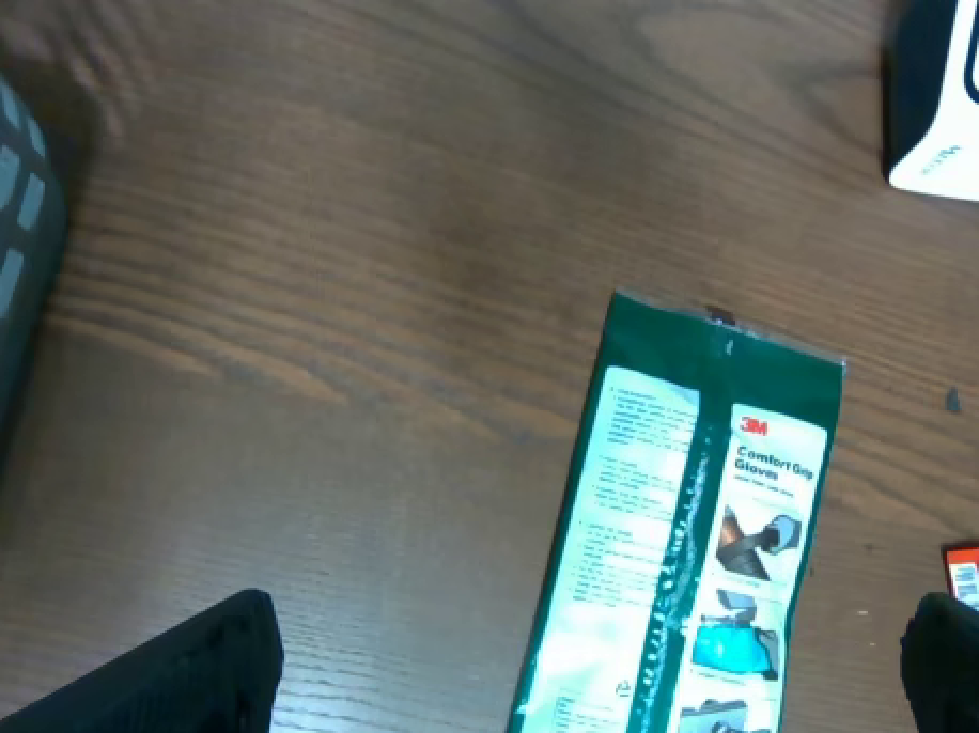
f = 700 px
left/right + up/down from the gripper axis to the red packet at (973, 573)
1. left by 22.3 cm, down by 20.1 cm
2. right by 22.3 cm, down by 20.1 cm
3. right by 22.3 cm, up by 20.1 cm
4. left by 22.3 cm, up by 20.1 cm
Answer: 2
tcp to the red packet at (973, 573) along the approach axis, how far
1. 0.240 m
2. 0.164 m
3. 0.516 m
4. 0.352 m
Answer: 1
